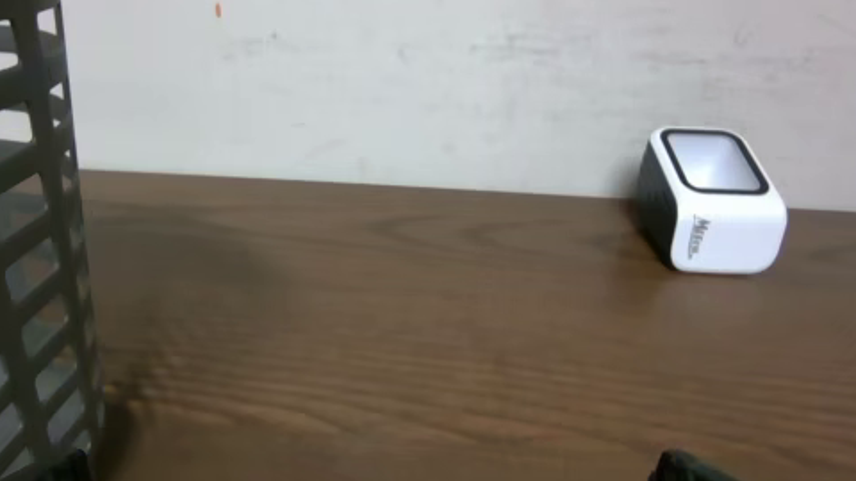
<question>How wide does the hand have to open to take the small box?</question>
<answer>0.118 m</answer>
